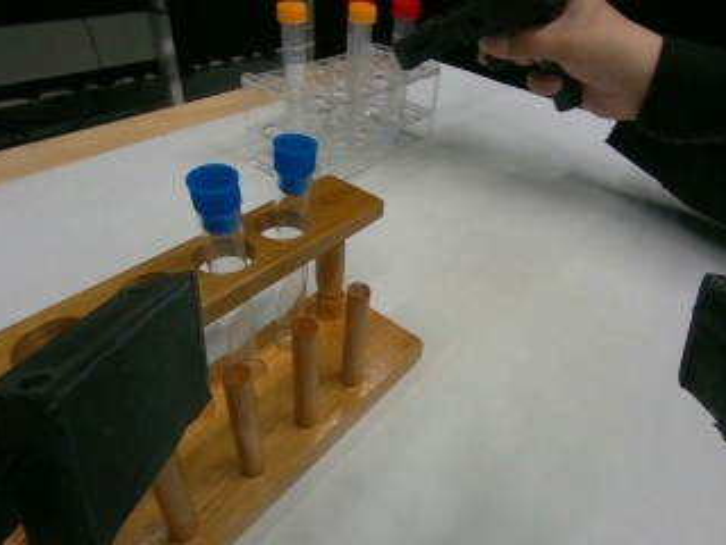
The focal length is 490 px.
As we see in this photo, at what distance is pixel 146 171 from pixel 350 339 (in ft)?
0.912

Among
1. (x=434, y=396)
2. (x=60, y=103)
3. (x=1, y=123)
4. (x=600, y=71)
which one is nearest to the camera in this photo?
(x=434, y=396)

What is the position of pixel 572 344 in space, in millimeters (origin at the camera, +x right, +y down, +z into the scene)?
(122, 42, 278)

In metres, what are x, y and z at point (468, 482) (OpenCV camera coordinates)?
(0.046, 0.091, 0.211)

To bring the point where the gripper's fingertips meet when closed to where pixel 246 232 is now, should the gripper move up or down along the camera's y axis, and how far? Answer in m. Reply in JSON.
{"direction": "up", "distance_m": 0.024}

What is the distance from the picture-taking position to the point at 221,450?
20.3cm

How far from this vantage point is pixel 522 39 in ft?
1.129

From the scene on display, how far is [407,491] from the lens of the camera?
0.208 meters

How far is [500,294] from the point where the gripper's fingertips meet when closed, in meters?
0.210

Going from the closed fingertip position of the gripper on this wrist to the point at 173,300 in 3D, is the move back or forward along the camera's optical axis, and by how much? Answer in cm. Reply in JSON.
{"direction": "back", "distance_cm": 3.3}

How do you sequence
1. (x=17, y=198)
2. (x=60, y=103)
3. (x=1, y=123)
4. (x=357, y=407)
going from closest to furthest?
(x=357, y=407) → (x=17, y=198) → (x=1, y=123) → (x=60, y=103)

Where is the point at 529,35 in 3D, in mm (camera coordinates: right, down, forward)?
(118, -168, 341)

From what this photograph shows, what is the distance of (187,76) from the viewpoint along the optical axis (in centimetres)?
232.8

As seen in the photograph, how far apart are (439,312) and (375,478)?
0.112m

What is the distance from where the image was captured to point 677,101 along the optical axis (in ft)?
1.068

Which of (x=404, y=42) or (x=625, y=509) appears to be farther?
(x=404, y=42)

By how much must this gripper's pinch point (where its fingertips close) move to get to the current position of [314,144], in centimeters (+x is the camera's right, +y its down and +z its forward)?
(-3.5, -5.5, 7.2)

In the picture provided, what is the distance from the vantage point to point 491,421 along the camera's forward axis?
0.236 metres

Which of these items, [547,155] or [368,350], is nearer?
[368,350]

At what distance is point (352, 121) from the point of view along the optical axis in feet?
1.294

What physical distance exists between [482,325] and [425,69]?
0.258m

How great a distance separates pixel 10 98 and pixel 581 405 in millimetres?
2296

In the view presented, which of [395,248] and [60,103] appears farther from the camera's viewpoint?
[60,103]

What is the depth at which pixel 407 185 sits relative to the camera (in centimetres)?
41.3

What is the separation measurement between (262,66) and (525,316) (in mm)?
2488

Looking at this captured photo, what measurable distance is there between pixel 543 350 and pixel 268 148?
26.4 cm

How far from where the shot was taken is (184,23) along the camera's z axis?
223.4 cm
